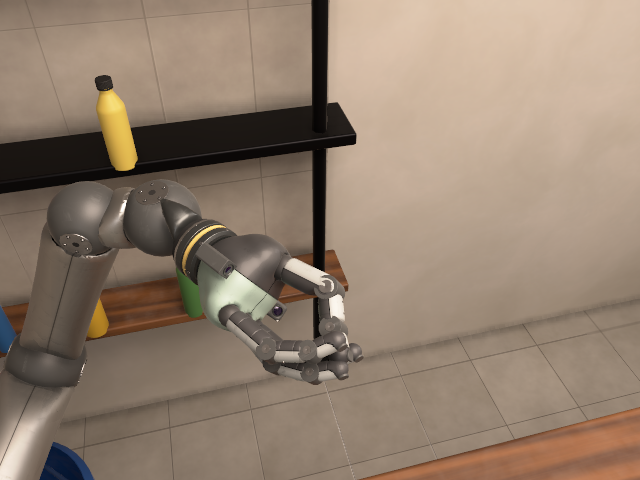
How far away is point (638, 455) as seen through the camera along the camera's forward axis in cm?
114.9

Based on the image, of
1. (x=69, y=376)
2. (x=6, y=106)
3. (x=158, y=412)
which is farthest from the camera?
(x=158, y=412)

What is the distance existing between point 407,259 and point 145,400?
43.60 inches

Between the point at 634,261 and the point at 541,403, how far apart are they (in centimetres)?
73.5

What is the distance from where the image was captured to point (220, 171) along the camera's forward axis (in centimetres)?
150.4

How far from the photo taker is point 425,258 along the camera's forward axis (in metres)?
2.029

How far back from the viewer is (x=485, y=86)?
161.7cm

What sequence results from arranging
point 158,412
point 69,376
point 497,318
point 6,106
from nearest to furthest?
point 69,376, point 6,106, point 158,412, point 497,318

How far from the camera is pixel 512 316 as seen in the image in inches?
94.91

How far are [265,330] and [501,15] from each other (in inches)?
50.85

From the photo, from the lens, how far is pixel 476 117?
1680 mm

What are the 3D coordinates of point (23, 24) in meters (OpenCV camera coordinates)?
(-0.600, -0.436, 1.157)

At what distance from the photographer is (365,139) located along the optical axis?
1.630 meters

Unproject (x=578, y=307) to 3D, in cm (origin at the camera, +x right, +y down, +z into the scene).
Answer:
(112.8, 29.5, 249.7)

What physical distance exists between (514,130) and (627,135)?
442 mm

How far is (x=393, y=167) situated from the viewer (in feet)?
5.651

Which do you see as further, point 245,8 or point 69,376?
point 245,8

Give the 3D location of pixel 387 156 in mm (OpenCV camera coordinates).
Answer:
(199, -246, 1689)

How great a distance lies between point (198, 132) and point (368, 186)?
610mm

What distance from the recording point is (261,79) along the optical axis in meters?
1.366

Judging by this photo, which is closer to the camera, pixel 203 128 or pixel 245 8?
pixel 245 8

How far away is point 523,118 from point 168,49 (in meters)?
1.058

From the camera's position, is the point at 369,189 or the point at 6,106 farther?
the point at 369,189
